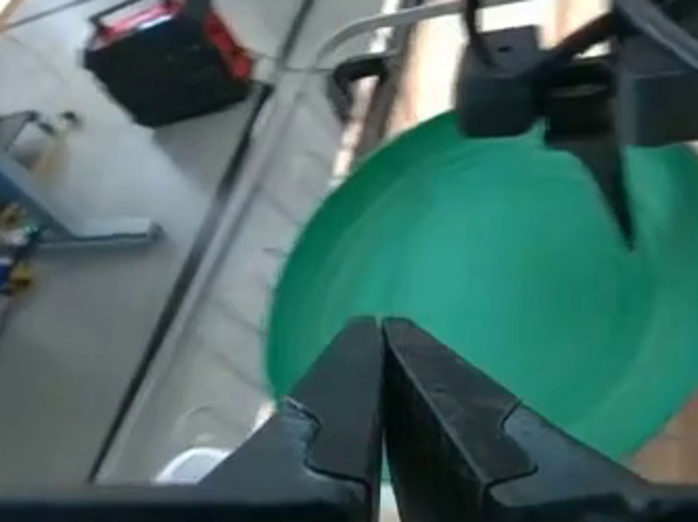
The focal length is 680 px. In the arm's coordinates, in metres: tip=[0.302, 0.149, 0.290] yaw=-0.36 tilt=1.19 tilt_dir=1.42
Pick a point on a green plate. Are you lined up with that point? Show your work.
Green plate: pixel (460, 239)
Going straight down, the gripper lands: below the image
Offset right in the image ≈ -0.029 m
Offset up in the image ≈ 0.222 m
Image right, in the arm's axes = (cos(yaw), sin(yaw)) = (cos(-0.36), sin(-0.36)) = (0.936, -0.352)
Image up, in the arm's axes = (-sin(yaw), cos(yaw)) = (0.352, 0.936)
Move = offset right × image right + offset up × image up = -0.029 × (0.936, -0.352) + 0.222 × (0.352, 0.936) = (0.051, 0.218) m
New position = tip + move = (0.302, 0.149) + (0.051, 0.218) = (0.353, 0.367) m
Distance to move = √(0.051² + 0.218²) = 0.224 m
Lined up (within 0.02 m)? 0.224 ≥ 0.02, so no
